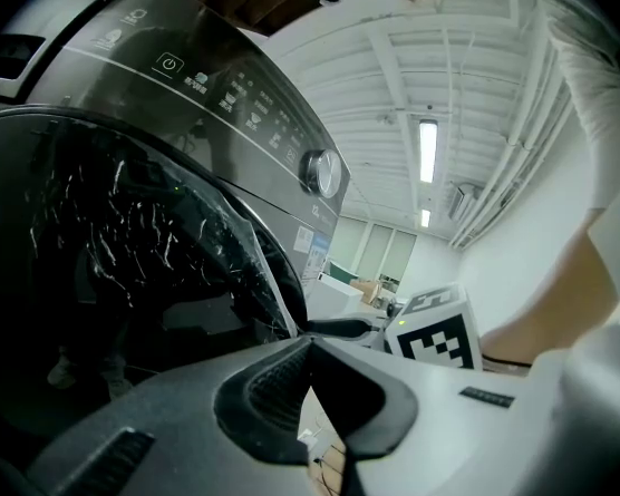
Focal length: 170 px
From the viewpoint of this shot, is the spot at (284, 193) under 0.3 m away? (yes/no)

Yes.

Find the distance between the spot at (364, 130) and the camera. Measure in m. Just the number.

2.166

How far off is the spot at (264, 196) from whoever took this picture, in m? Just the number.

0.161

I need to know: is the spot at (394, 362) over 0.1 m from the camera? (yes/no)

No.

